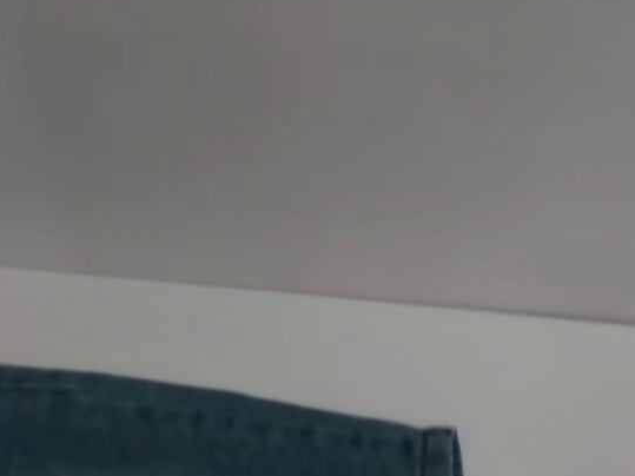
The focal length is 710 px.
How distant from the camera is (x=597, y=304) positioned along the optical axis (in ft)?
1.531

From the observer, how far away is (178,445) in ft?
1.277

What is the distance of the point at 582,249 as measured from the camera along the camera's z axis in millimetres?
436

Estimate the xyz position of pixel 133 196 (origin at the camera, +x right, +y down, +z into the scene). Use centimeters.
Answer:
(-11.4, -2.6, 44.9)

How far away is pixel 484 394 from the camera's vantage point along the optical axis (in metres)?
0.427

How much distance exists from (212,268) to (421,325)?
5.73 inches

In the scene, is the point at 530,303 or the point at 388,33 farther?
the point at 530,303

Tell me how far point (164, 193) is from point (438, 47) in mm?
190

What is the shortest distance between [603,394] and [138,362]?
0.933 ft

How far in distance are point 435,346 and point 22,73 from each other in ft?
0.949

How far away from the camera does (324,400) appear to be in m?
0.420

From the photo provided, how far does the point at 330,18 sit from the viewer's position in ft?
1.166

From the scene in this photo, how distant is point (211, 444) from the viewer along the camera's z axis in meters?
0.390

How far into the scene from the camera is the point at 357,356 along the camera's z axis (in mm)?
448

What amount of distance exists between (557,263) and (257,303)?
0.652ft

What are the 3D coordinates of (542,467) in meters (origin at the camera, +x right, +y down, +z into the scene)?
(0.123, 0.126, 0.387)

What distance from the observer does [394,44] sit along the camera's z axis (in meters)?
0.361

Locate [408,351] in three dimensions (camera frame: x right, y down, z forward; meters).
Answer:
(0.058, 0.073, 0.453)

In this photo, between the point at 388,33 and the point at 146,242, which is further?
the point at 146,242

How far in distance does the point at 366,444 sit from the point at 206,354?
119 mm
